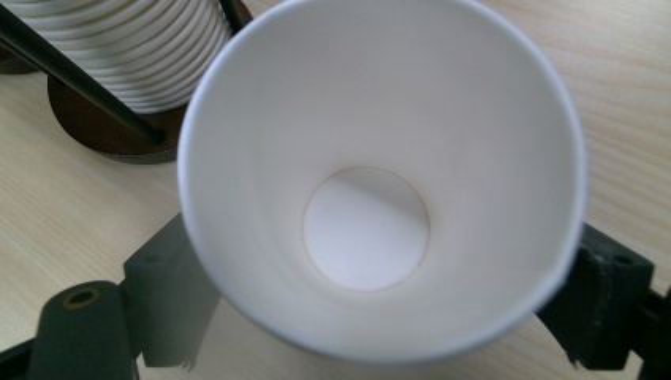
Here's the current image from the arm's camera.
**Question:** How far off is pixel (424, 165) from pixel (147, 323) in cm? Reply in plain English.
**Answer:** Straight-line distance, pixel (147, 323) to pixel (424, 165): 10.2 cm.

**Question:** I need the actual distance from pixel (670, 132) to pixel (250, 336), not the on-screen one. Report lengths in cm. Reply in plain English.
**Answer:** The 3D distance between pixel (670, 132) and pixel (250, 336) comes to 20.1 cm.

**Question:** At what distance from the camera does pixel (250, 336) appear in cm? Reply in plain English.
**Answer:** The camera sees pixel (250, 336) at a depth of 13.8 cm.

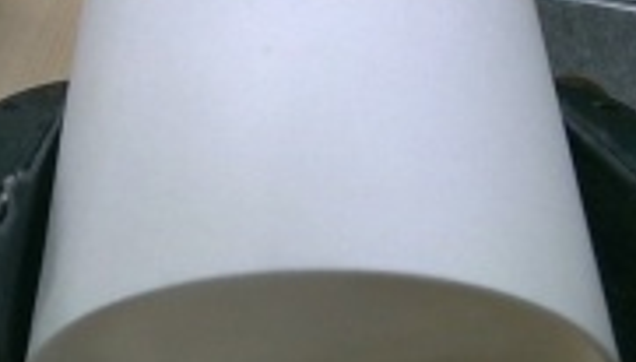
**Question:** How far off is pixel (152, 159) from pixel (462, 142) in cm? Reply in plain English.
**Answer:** Straight-line distance, pixel (462, 142) to pixel (152, 159): 2.4 cm.

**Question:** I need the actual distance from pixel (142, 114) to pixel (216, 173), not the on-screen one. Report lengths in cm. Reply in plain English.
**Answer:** The 3D distance between pixel (142, 114) and pixel (216, 173) comes to 1.0 cm.

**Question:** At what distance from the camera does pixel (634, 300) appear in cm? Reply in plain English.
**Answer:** The camera sees pixel (634, 300) at a depth of 7.6 cm.

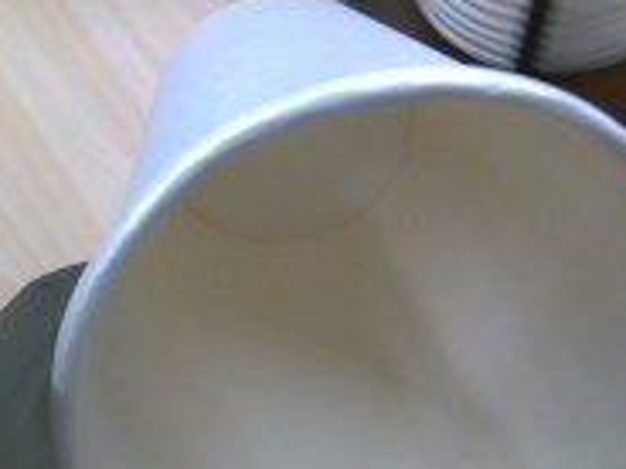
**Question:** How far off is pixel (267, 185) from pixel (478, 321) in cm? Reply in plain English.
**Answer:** Straight-line distance, pixel (478, 321) to pixel (267, 185): 5.9 cm.

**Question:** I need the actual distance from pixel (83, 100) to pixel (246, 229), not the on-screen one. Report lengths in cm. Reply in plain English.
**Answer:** The 3D distance between pixel (83, 100) and pixel (246, 229) comes to 10.4 cm.

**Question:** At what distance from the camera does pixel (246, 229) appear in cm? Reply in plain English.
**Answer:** The camera sees pixel (246, 229) at a depth of 16.1 cm.

